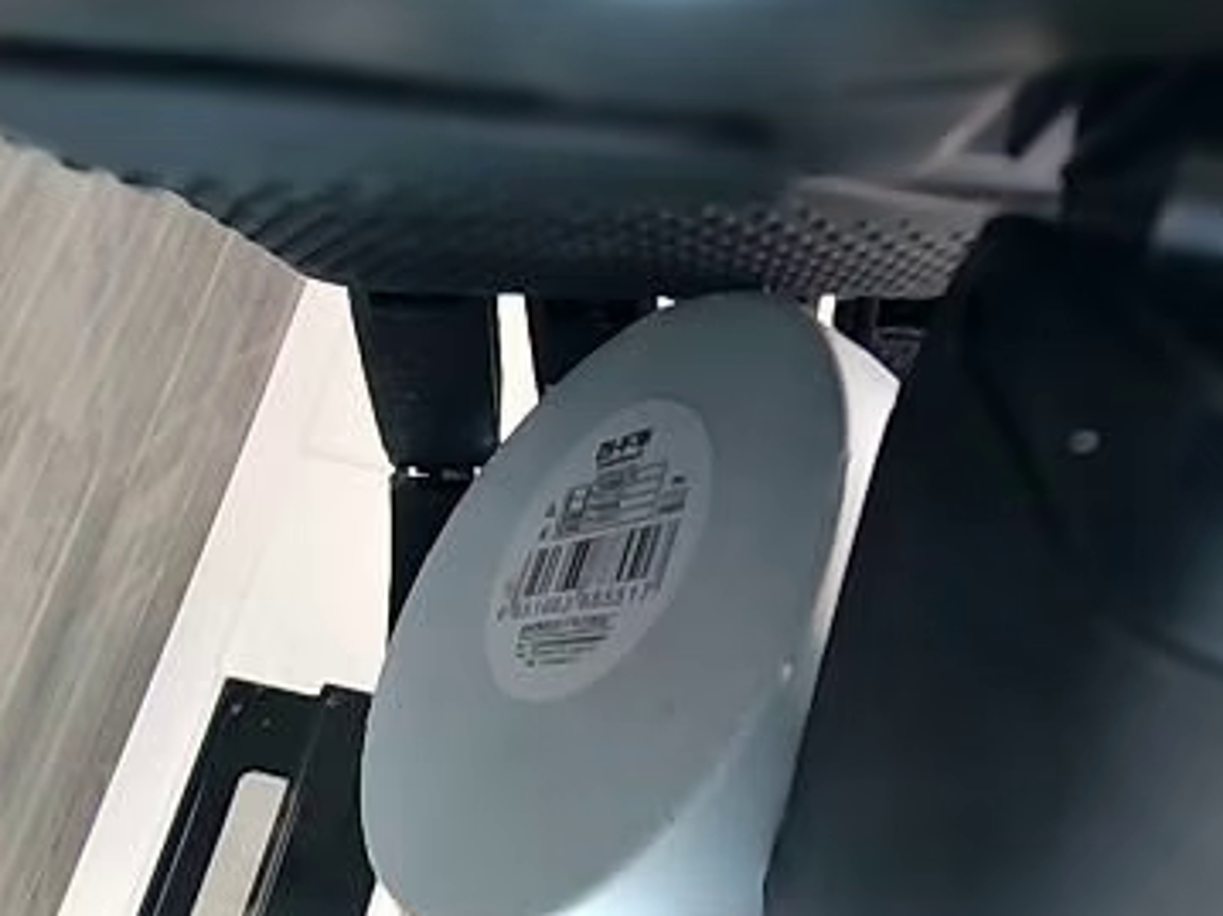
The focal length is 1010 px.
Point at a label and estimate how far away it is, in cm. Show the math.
Location: (594, 563)
Edge pixels: (521, 696), (682, 407)
Apparent size = √((682 - 521)² + (696 - 407)²) = 331 px
Physical size ≈ 3.2 cm
Depth = focal length · physical size / apparent size = 1010 · 3.2 / 331 = 9.8 cm
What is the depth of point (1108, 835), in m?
0.051
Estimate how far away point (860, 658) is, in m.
0.064
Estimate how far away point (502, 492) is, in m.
0.116
